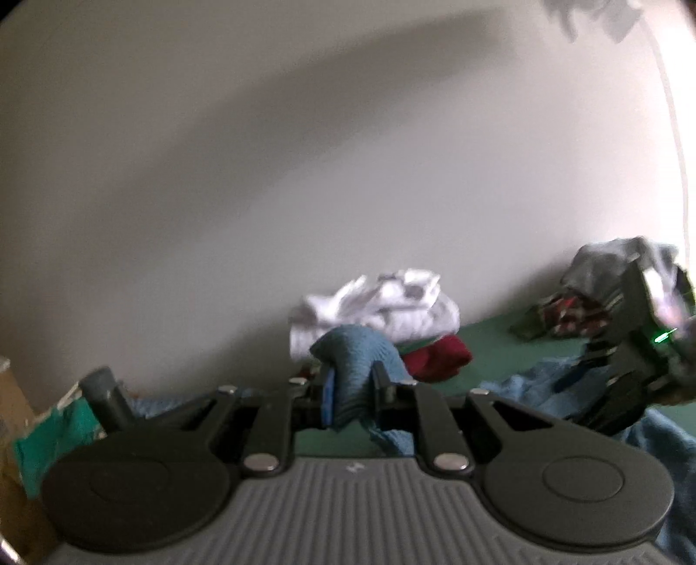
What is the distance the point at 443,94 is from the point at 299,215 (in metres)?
0.363

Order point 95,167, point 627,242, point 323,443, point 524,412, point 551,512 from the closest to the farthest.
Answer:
1. point 551,512
2. point 524,412
3. point 323,443
4. point 627,242
5. point 95,167

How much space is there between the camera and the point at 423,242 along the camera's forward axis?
597 mm

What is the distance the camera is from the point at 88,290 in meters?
0.649

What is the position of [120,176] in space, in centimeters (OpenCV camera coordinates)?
(-54.1, -26.2, 56.1)

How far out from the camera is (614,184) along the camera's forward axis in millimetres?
534

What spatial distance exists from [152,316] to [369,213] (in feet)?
1.818

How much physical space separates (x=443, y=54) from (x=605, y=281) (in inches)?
20.54

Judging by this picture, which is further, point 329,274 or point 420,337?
point 329,274

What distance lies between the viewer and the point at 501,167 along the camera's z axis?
55.1 centimetres

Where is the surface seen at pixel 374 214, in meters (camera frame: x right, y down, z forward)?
(0.031, -0.141, 0.587)

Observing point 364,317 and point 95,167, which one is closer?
point 364,317

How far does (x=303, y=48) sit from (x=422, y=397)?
0.649 meters

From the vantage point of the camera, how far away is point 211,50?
479mm

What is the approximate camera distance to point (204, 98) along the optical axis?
516 millimetres

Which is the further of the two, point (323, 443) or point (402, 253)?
point (402, 253)

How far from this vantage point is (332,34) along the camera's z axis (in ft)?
1.574

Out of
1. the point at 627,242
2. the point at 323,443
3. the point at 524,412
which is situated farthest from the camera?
the point at 627,242

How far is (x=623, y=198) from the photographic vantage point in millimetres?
540

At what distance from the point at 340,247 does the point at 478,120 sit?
36.7 cm

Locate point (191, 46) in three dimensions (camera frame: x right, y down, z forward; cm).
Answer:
(-35.3, -52.2, 47.3)

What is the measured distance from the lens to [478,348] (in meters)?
0.534

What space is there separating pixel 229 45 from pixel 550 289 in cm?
84.7
